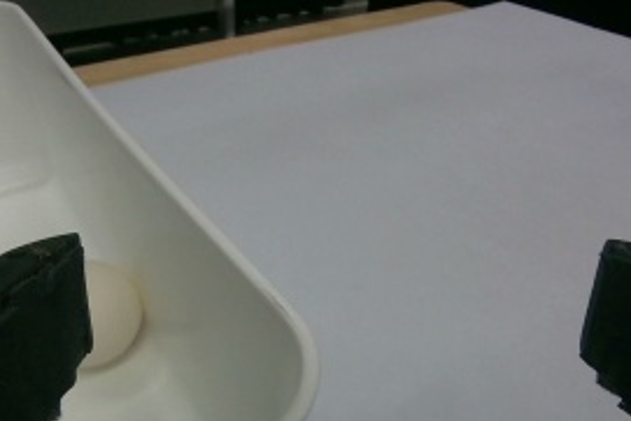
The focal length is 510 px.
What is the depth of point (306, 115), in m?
0.385
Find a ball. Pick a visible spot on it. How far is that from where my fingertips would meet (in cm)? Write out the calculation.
Where the fingertips would meet: pixel (331, 271), depth ≈ 11.4 cm
Ball: pixel (112, 312), depth ≈ 19.2 cm
Ahead = object depth − fingertip depth = 19.2 − 11.4 = 7.8 cm
Right of the fingertips ≈ -7.7 cm
Down from the fingertips ≈ 2.1 cm
Distance = √(ahead² + right² + down²) = √(7.8² + (-7.7)² + 2.1²) = 11.2 cm
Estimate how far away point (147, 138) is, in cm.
34.6
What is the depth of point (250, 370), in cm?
12.8
